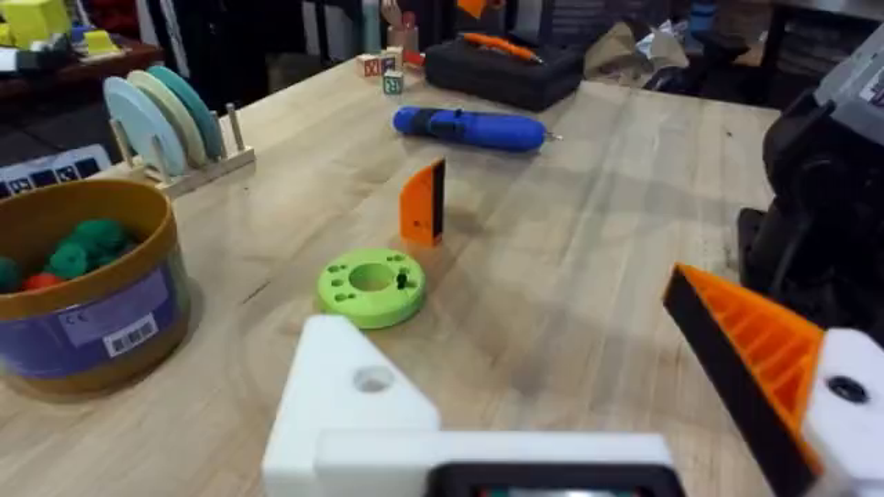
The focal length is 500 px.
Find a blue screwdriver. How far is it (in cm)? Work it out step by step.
Location: (504, 131)
Endpoints: (393, 121), (560, 137)
Size in the image = sqrt((560 - 393)^2 + (137 - 121)^2) = 168 px
Actual size ≈ 23.5 cm
Depth = focal length * actual size / size in the image = 500 * 23.5 / 168 = 69.9 cm
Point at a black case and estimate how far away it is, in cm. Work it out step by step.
Location: (471, 69)
Endpoints: (424, 68), (579, 82)
Size in the image = sqrt((579 - 424)^2 + (82 - 68)^2) = 156 px
Actual size ≈ 26.9 cm
Depth = focal length * actual size / size in the image = 500 * 26.9 / 156 = 86.2 cm
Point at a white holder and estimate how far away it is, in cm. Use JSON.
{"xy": [136, 170], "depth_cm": 58.7}
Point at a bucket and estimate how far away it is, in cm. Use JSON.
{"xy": [93, 329], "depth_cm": 31.3}
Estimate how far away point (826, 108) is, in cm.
33.1
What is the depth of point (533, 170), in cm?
62.7
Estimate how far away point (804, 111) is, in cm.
36.6
